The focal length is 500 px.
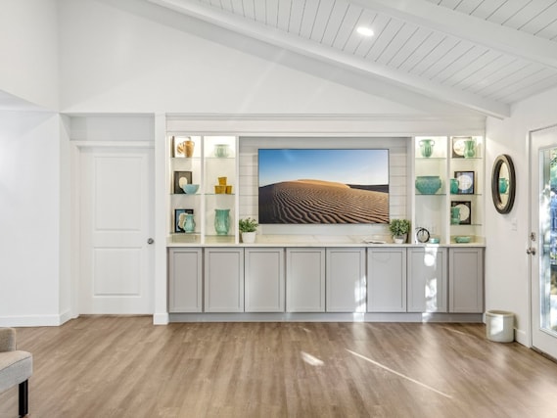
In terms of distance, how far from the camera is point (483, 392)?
12.1ft

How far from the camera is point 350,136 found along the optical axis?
6070 mm

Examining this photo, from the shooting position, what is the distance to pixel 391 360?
14.5 ft

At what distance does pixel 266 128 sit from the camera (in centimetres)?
597

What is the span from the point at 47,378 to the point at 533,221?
4.47 metres

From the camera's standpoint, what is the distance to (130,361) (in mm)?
4407

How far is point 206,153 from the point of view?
6114 millimetres

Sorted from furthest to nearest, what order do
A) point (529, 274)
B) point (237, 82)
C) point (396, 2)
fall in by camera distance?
point (237, 82)
point (529, 274)
point (396, 2)

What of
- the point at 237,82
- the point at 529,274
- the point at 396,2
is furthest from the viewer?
the point at 237,82

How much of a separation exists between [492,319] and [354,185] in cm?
219

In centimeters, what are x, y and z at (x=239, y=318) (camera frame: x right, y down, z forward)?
(-46, 129, 594)

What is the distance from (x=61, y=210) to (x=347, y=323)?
3.55m

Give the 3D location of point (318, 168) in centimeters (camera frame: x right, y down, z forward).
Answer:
(50, -50, 625)

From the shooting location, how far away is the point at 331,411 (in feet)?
10.9

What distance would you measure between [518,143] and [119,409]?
437 cm

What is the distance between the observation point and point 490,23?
359 centimetres

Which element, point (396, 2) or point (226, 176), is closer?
point (396, 2)

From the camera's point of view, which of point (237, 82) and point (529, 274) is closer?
point (529, 274)

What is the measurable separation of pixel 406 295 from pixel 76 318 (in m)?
3.95

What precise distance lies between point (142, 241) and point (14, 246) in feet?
4.64

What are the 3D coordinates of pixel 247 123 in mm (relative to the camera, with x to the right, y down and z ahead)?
(-370, -1006, 5958)

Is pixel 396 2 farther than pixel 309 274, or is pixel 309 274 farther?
pixel 309 274

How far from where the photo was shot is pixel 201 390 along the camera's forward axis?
12.2 ft
